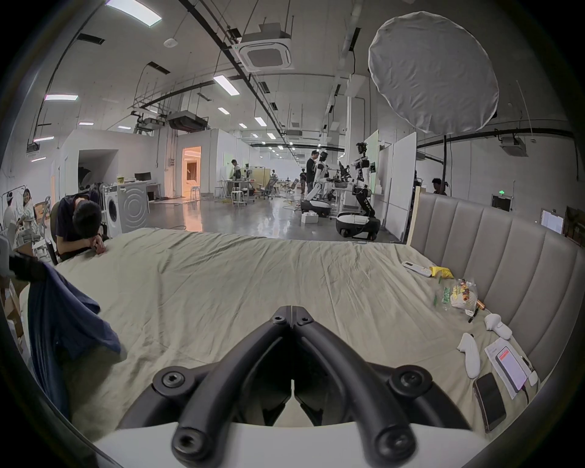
<question>checking depth order, the spot at pixel 247,144 or the spot at pixel 154,242 nearer the camera?
A: the spot at pixel 154,242 B: the spot at pixel 247,144</question>
<answer>A</answer>
<question>depth from camera for the spot at pixel 156,338
A: 0.26 m B: 0.17 m</question>
<answer>A</answer>
<question>As seen in the photo, which lies farther from the camera: the spot at pixel 388,121 or the spot at pixel 418,223?
A: the spot at pixel 418,223 B: the spot at pixel 388,121</question>
<answer>B</answer>
